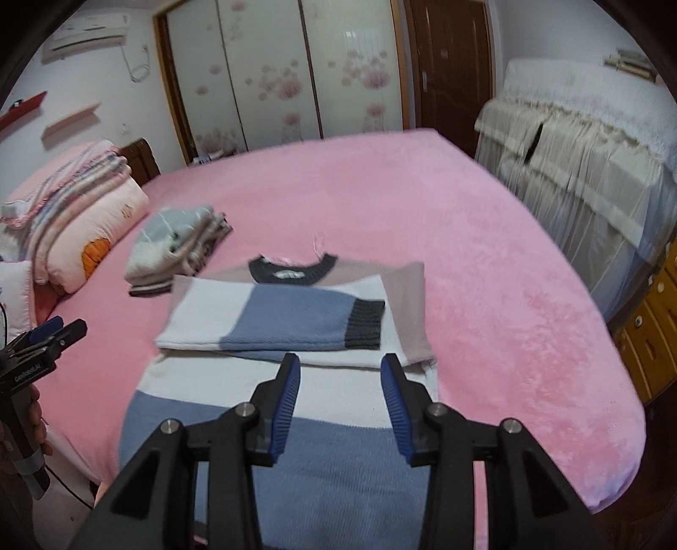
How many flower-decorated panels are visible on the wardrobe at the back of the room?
Three flower-decorated panels are visible.
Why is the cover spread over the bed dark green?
It is pink, not dark green.
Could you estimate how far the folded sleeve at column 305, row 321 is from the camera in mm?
360 mm
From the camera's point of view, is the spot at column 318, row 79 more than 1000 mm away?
Yes
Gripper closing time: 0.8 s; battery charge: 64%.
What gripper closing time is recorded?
The recorded gripper closing time is 0.8 s.
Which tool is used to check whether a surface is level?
A spirit level.
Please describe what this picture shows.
A partly folded sweater lies on a bed in a bedroom, with black gripper jaws in the foreground and part of another gripper at the left edge.
